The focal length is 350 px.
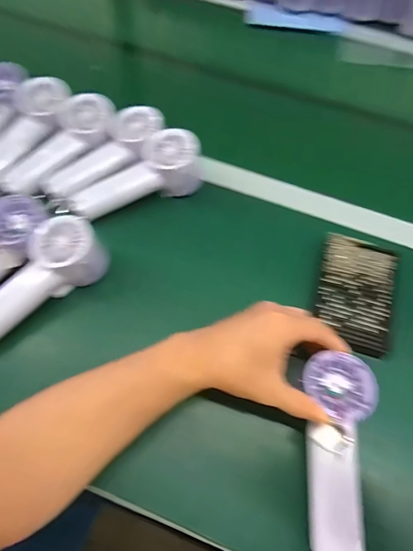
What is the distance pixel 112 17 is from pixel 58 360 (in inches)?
33.45

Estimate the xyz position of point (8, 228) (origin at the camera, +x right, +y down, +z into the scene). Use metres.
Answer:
(-0.228, -0.054, 0.400)

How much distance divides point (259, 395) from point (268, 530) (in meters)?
0.149

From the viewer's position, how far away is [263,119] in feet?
1.800

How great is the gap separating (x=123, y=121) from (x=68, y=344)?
12.06 inches

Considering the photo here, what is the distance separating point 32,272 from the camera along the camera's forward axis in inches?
15.02

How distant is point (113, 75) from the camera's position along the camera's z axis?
710mm

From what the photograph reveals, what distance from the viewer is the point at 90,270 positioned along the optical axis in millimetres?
399

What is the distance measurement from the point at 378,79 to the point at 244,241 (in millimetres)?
883

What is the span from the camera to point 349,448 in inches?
12.60

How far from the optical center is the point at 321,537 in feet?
0.979

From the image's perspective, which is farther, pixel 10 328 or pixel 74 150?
pixel 74 150

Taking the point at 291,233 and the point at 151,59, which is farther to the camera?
the point at 151,59

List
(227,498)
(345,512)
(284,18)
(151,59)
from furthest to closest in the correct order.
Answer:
(151,59) → (284,18) → (227,498) → (345,512)

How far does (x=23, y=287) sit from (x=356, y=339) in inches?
14.79

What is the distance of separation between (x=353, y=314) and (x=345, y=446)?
150mm

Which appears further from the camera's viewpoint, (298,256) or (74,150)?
(298,256)

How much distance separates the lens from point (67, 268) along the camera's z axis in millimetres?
374

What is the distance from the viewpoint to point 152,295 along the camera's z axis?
505 millimetres

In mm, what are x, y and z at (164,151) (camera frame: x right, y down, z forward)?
(-55, -160, 452)

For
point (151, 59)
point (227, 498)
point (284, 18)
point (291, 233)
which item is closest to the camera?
point (227, 498)

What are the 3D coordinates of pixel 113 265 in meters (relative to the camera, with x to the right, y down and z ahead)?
(-0.123, -0.013, 0.461)

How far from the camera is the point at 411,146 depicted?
1041 mm
